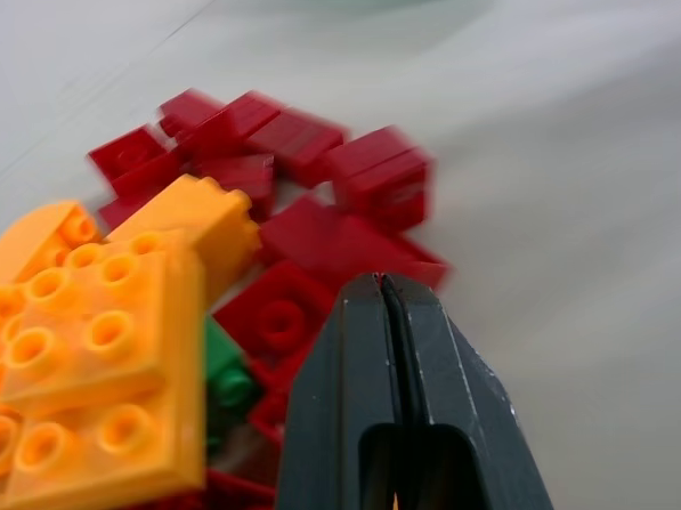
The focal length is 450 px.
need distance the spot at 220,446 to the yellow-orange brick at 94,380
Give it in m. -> 0.043 m
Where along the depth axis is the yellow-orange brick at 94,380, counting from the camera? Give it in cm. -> 9.5 cm
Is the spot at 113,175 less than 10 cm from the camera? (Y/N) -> N
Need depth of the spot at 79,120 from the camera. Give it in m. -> 0.292 m
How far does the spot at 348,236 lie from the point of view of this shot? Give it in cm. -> 14.9 cm
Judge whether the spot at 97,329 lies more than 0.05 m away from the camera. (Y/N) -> Y
